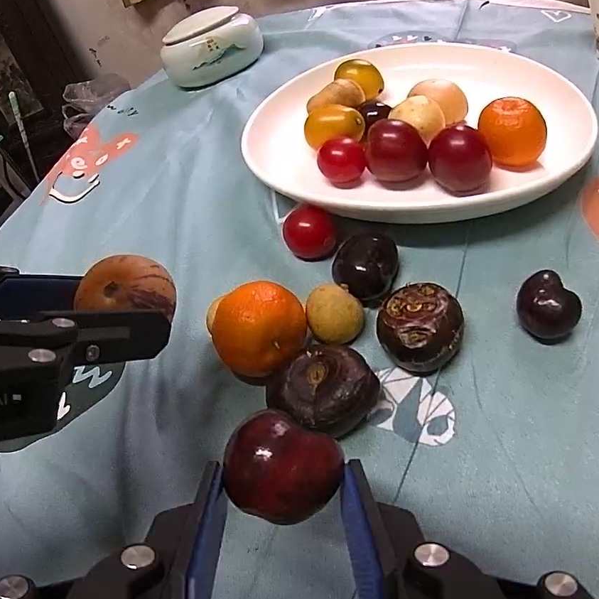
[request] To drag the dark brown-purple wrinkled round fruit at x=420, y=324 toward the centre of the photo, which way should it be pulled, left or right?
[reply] left
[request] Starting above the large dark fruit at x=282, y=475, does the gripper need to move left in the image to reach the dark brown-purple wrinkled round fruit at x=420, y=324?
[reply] no
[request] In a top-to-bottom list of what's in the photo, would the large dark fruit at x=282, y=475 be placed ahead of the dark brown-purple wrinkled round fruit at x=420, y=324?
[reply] no
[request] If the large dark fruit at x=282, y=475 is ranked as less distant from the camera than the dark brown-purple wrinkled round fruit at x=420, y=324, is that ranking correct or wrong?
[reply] correct
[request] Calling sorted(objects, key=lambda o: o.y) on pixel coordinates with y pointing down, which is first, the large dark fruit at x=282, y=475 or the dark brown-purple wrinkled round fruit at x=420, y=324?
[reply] the dark brown-purple wrinkled round fruit
